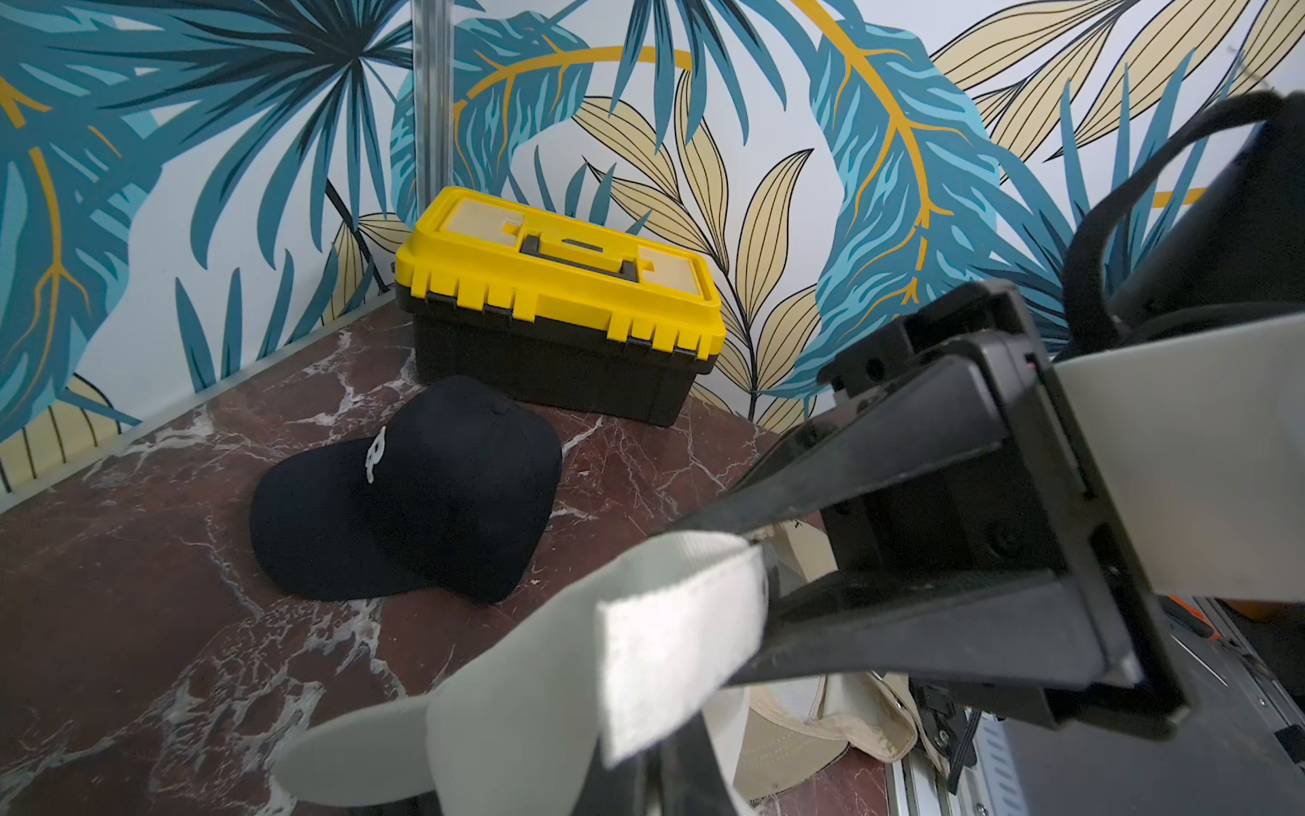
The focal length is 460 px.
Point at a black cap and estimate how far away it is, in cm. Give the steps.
Position in the image: (414, 508)
Edge pixels: (257, 486), (555, 490)
Size in pixels = sqrt((555 - 257)^2 + (490 - 486)^2) = 298 px
True size: about 24.5 cm
Depth = focal length * true size / size in pixels = 460 * 24.5 / 298 = 37.8 cm
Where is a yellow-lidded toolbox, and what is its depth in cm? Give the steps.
Position in the image: (573, 313)
Edge pixels: (395, 270), (715, 358)
Size in pixels = sqrt((715 - 395)^2 + (358 - 270)^2) = 332 px
True size: about 34.4 cm
Depth = focal length * true size / size in pixels = 460 * 34.4 / 332 = 47.7 cm
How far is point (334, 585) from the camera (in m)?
0.357
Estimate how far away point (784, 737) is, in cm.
35.7
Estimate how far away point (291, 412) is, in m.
0.470
